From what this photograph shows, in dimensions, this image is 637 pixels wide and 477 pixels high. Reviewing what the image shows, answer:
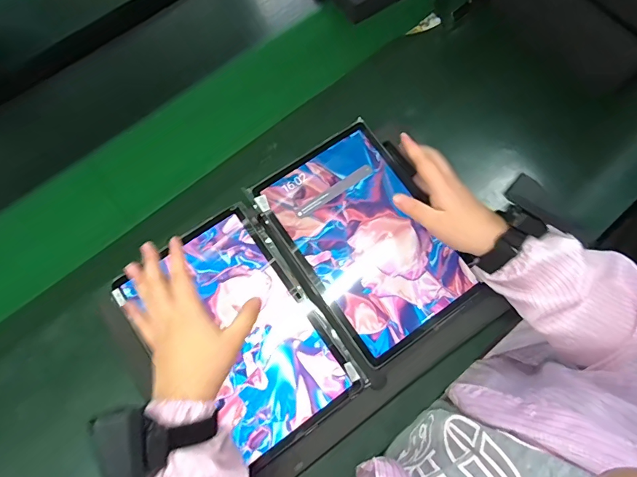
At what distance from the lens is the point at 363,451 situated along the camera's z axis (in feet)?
1.450

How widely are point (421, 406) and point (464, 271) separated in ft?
0.519

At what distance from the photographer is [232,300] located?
47.4 centimetres

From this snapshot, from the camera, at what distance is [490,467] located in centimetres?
28.7

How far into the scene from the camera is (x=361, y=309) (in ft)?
1.527

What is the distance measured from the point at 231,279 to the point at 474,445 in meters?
0.298

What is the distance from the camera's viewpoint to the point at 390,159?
0.511 meters

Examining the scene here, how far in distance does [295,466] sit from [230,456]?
0.074 m

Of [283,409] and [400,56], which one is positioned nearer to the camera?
[283,409]

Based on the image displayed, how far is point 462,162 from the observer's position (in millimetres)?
681

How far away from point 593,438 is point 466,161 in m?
0.510

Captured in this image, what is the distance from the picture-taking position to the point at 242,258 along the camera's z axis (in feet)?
1.592

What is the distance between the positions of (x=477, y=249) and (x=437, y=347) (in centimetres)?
11.7

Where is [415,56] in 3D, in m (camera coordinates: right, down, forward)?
(0.150, -0.281, 0.632)

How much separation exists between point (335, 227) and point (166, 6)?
0.509 meters

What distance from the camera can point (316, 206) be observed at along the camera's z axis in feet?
1.650

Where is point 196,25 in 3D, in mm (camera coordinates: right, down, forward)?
(-205, -361, 727)

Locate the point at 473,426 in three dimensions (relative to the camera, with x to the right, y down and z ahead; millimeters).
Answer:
(125, 151, 324)

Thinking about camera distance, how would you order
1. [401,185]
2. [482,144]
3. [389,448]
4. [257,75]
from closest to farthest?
[389,448], [401,185], [482,144], [257,75]

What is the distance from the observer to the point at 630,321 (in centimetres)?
37.6

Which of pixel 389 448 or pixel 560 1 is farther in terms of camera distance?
pixel 560 1

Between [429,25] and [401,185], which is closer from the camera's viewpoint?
[401,185]

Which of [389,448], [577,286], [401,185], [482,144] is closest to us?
[577,286]
